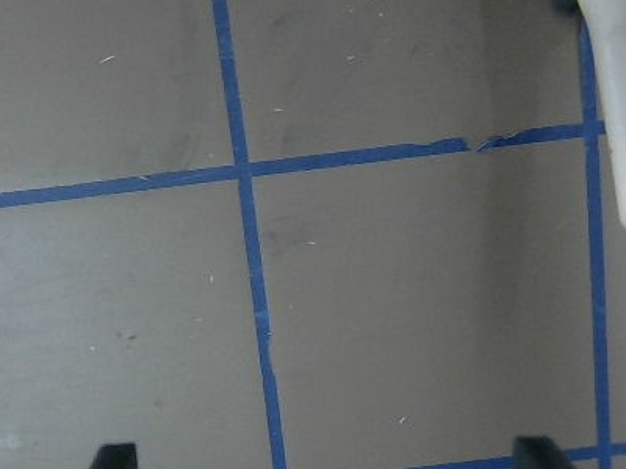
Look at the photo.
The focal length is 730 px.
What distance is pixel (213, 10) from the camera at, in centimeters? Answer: 46.3cm from the camera.
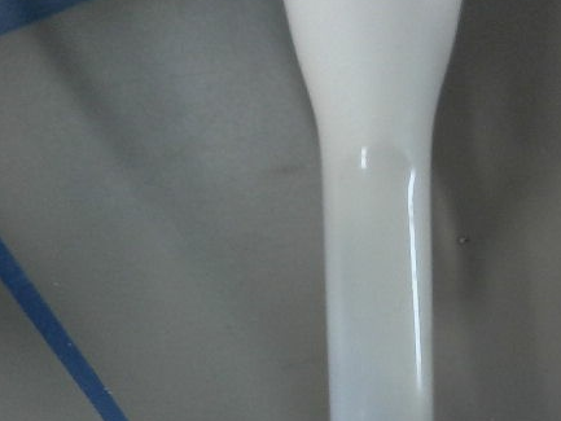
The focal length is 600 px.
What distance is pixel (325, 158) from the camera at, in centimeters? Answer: 12.9cm from the camera.
